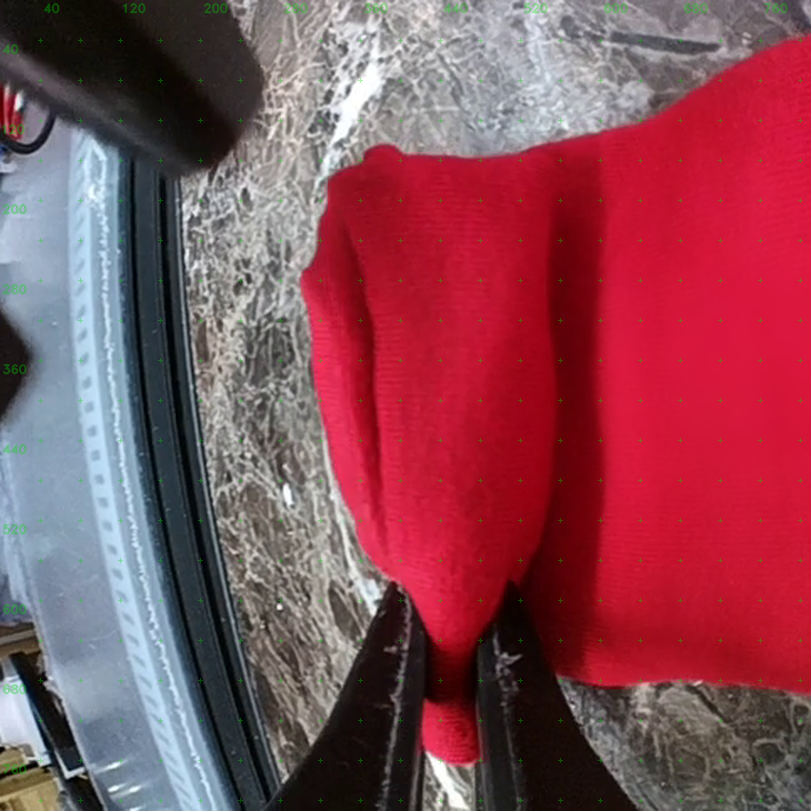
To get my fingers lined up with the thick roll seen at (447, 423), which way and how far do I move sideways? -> Left: 0.1 centimeters
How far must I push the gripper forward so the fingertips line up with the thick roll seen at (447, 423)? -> 0.7 centimeters
